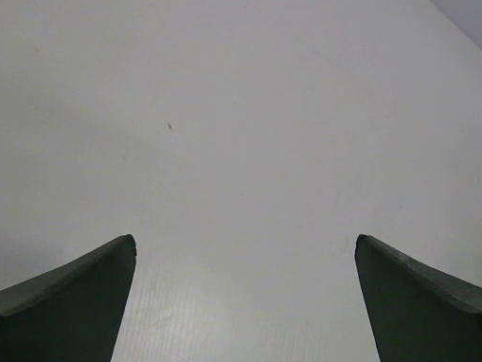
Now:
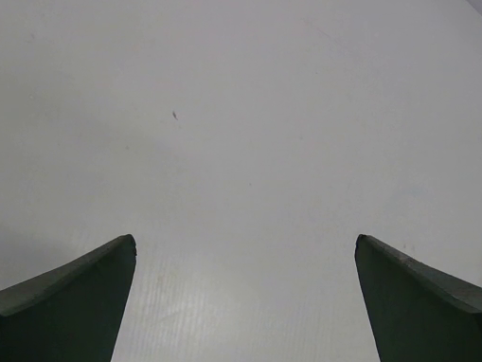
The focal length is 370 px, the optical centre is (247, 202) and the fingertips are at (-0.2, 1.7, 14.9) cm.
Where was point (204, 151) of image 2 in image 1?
[196, 158]
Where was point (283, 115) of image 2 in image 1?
[274, 126]
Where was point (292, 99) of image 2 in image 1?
[282, 111]
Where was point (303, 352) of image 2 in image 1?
[292, 358]
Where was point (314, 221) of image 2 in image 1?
[304, 229]
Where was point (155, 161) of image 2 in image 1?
[148, 167]
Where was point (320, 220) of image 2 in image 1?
[309, 228]
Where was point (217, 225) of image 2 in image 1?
[208, 231]
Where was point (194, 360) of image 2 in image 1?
out of view
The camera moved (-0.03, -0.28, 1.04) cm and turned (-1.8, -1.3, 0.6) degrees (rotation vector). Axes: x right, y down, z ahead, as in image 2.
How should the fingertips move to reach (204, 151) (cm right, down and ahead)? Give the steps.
Same point in image 1: (196, 158)
Lens distortion: small
With the camera's turn undone = (196, 158) rotated by (1.8, 1.3, -0.6) degrees = (204, 147)
Disparity in y = 147 − 151 = -4 px, too small to triangulate
Estimated depth ≈ 31.4 cm
Right of the camera = (x − centre x) × depth / focal length = (204 − 247) × 31.4 / 370 = -3.6 cm
Down from the camera = (y − centre y) × depth / focal length = (151 − 202) × 31.4 / 370 = -4.3 cm
Offset = (right, down, depth) − fingertips = (-3.6, -4.3, 31.4) − (-0.2, 1.7, 14.9) = (-3.4, -6.0, 16.5) cm
Is that point where the fingertips would close? no
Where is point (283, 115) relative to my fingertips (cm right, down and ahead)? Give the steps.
Same point in image 1: (274, 126)
Lens distortion: small
With the camera's turn undone = (274, 126) rotated by (1.8, 1.3, -0.6) degrees = (282, 113)
Disparity in y = 113 − 115 = -2 px, too small to triangulate
Estimated depth ≈ 36.6 cm
Right of the camera = (x − centre x) × depth / focal length = (283 − 247) × 36.6 / 370 = 3.6 cm
Down from the camera = (y − centre y) × depth / focal length = (115 − 202) × 36.6 / 370 = -8.6 cm
Offset = (right, down, depth) − fingertips = (3.6, -8.6, 36.6) − (-0.2, 1.7, 14.9) = (3.8, -10.3, 21.7) cm
Is that point where the fingertips would close? no
